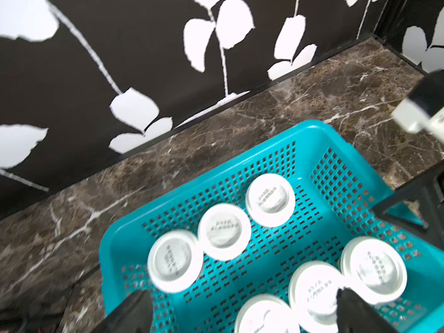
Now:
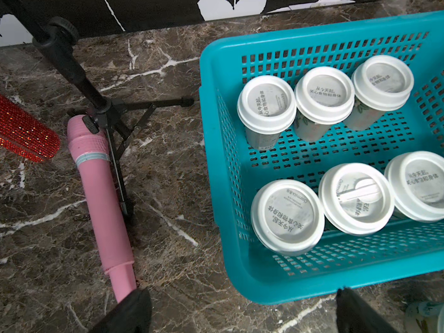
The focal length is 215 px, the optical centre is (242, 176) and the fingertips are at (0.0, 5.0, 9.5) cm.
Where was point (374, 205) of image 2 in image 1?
out of view
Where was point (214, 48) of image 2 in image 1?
[111, 233]
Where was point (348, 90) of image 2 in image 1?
[240, 219]
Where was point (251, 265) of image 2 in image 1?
out of view
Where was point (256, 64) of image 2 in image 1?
[157, 222]
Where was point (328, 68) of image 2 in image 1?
[219, 205]
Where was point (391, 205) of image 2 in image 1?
out of view
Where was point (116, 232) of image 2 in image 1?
out of view
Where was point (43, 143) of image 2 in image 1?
out of view
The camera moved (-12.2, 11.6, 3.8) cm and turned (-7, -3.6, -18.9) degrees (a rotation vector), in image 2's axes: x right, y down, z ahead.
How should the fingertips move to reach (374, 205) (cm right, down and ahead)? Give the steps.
Match in image 1: out of view, so can't triangulate
Depth ≈ 21.2 cm
Right of the camera ≈ 13.0 cm
Down from the camera ≈ 2.7 cm
Offset = (right, down, depth) − fingertips = (13.0, 2.7, 21.2) − (0.0, 5.0, 9.5) = (13.0, -2.3, 11.7) cm
If I closed now, would that point be between the fingertips? no
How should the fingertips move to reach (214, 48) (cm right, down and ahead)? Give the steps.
Match in image 1: (111, 233)
Lens distortion: small, but non-square pixels can throw off triangulation
Depth ≈ 24.6 cm
Right of the camera ≈ -3.3 cm
Down from the camera ≈ -13.7 cm
Offset = (right, down, depth) − fingertips = (-3.3, -13.7, 24.6) − (0.0, 5.0, 9.5) = (-3.3, -18.7, 15.1) cm
If I closed now, would that point be between the fingertips? no
